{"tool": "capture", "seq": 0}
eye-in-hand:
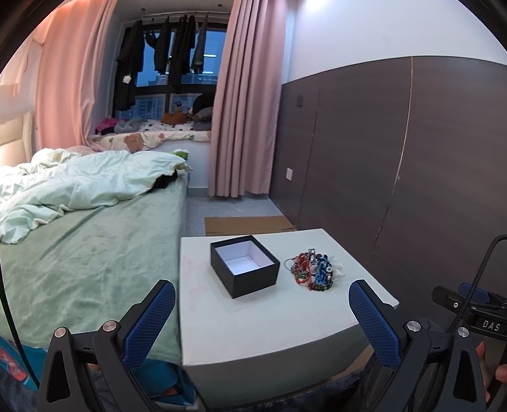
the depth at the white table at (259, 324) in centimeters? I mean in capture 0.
31.3
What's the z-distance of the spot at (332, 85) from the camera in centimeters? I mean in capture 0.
107.0
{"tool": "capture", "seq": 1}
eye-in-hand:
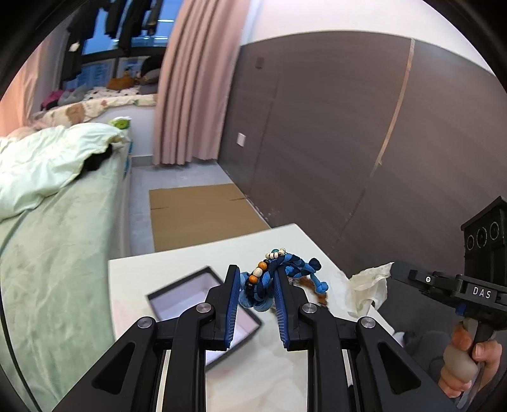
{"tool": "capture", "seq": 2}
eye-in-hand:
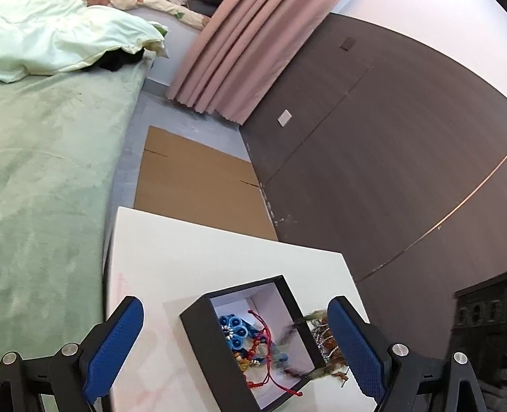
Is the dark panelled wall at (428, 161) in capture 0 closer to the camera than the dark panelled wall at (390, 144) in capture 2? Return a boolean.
true
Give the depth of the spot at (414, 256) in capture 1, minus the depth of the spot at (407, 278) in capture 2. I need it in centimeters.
-15.6
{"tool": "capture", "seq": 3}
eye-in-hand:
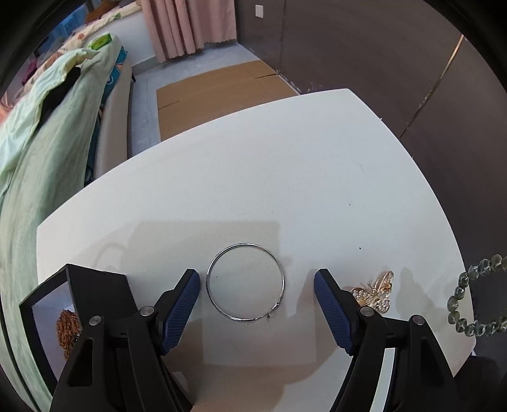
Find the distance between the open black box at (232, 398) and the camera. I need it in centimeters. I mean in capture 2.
15.7
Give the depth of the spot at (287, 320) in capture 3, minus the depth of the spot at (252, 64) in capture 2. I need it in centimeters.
-129.5
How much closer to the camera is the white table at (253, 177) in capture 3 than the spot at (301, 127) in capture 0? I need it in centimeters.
133.5
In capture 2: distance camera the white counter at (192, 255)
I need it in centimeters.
27.7
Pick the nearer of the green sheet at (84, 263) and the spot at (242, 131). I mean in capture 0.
green sheet at (84, 263)
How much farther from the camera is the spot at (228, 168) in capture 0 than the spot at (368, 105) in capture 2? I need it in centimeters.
92.8
